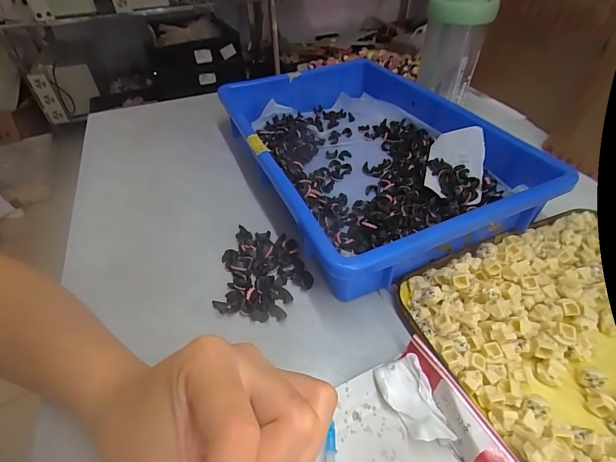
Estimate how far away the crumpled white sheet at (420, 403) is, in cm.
21.4
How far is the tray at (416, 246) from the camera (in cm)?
39.2
